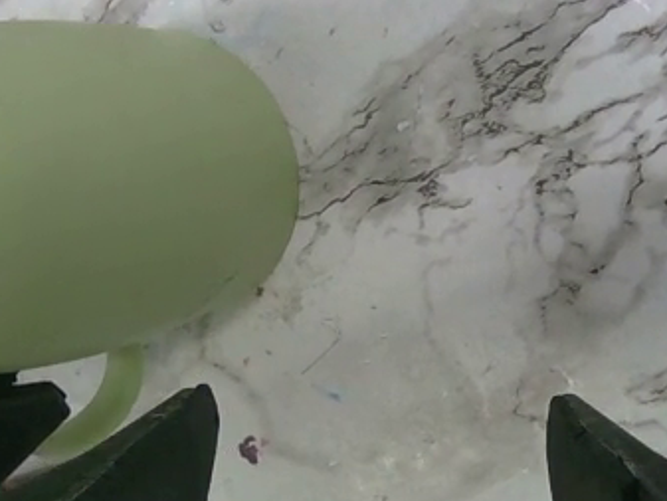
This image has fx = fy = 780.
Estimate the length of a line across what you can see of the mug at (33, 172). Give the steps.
Physical size ≈ 7.2 cm
Endpoints: (33, 22), (33, 367)
Size in pixels = 367 − 22 = 345 px
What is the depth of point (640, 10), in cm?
18.3
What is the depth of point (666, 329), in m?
0.200
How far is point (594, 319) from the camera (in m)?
0.205
